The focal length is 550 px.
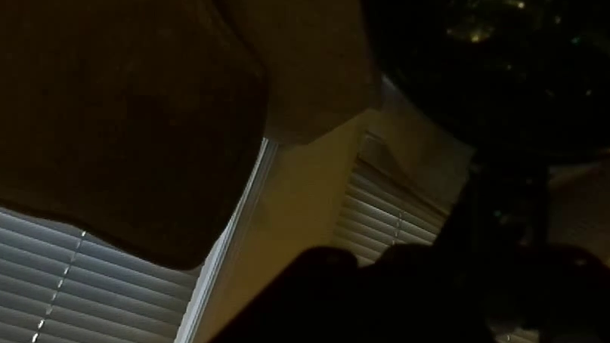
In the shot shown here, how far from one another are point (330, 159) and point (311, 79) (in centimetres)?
50.9

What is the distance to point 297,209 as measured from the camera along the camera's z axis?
1011 millimetres

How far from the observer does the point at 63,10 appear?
0.456m

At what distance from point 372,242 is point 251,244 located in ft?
0.859

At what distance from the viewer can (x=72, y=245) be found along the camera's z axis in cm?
87.9

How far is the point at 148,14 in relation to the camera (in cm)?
48.0

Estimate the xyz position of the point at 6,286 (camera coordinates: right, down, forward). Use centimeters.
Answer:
(-41.9, 16.4, 84.6)

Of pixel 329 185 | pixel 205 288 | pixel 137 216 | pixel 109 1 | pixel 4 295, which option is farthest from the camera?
pixel 329 185

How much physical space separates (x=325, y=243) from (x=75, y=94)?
0.616 m

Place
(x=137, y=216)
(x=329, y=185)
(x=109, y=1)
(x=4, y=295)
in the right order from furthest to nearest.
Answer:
(x=329, y=185)
(x=4, y=295)
(x=137, y=216)
(x=109, y=1)

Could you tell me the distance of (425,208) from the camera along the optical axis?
3.818ft

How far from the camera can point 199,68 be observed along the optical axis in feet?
1.699

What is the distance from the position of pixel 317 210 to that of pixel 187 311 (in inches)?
11.12

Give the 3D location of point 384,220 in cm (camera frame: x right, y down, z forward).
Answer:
(16.3, 9.9, 111.8)

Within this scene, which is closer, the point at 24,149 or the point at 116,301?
the point at 24,149

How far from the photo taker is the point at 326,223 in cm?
103.5

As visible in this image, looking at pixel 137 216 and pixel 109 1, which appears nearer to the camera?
pixel 109 1

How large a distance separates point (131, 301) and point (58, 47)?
535 millimetres

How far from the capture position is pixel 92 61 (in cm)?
48.0

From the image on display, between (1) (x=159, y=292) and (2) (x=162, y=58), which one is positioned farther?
(1) (x=159, y=292)

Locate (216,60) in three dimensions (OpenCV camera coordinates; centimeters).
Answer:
(-7.9, -10.2, 52.4)

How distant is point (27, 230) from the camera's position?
0.859 m

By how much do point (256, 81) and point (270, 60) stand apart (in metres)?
0.027
